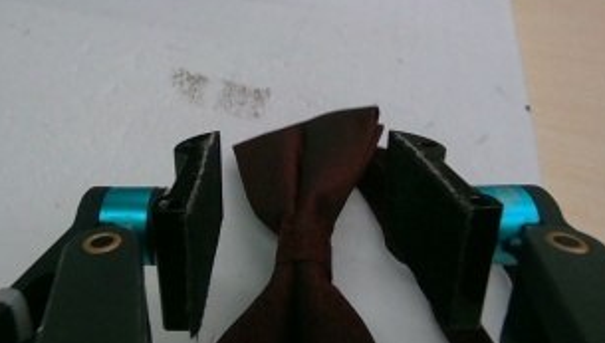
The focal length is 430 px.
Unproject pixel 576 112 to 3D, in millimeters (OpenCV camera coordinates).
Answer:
(140, -31, 235)

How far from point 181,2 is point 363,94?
136mm

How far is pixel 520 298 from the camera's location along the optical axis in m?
0.073

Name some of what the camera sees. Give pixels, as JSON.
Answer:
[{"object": "dark red bow tie", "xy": [306, 181]}]

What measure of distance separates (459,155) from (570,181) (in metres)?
0.050

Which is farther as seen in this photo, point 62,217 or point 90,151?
point 90,151

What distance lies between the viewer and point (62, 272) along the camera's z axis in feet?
0.189

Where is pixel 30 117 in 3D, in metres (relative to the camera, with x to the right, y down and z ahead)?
(-0.123, -0.024, 0.183)

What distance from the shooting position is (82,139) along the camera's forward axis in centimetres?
17.7

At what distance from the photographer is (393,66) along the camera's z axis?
233 mm

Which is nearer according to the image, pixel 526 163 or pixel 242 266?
pixel 242 266

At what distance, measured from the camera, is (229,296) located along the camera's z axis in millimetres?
138

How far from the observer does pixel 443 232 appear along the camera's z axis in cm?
8.1

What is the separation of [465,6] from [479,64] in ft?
0.224

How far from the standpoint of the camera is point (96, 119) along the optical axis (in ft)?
0.609

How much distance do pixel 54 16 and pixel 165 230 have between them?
236 millimetres

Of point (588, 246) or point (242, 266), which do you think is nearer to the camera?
point (588, 246)

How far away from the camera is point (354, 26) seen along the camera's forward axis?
258mm
